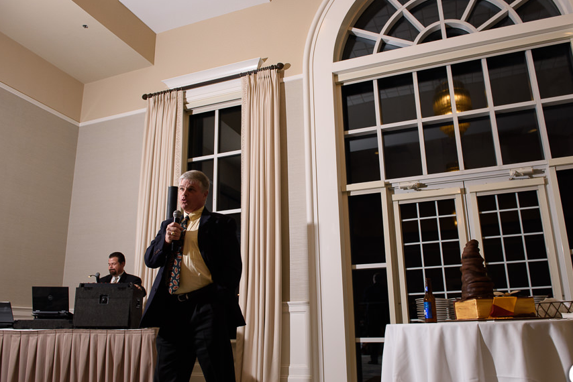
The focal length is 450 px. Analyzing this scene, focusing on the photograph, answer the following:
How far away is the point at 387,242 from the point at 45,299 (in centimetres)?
323

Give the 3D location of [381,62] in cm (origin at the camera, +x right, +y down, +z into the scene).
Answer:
(105, -142, 499)

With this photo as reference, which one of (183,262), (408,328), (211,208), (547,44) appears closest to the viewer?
(408,328)

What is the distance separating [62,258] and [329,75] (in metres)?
4.26

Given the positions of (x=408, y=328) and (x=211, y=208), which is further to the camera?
(x=211, y=208)

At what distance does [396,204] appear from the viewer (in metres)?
4.70

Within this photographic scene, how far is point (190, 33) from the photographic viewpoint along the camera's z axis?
6.25 metres

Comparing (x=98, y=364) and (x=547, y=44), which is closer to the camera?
(x=98, y=364)

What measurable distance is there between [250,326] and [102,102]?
4.05 metres

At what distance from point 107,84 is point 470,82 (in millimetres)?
4977

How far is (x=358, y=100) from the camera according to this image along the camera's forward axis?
206 inches

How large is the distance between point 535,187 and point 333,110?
2188 millimetres

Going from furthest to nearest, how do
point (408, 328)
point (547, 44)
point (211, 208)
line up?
1. point (211, 208)
2. point (547, 44)
3. point (408, 328)

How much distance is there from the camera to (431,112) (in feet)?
15.9

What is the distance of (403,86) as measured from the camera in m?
5.06

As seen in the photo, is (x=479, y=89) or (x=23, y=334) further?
(x=479, y=89)

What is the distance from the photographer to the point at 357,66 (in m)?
5.09

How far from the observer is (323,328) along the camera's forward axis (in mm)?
4493

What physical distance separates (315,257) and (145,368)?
1986 millimetres

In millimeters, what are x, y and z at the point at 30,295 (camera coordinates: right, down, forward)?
(-3157, 1289, 5600)

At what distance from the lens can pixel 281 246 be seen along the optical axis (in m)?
4.91

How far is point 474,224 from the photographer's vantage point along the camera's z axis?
433 cm

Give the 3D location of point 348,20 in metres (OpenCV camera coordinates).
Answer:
(0.73, -2.01, 5.33)
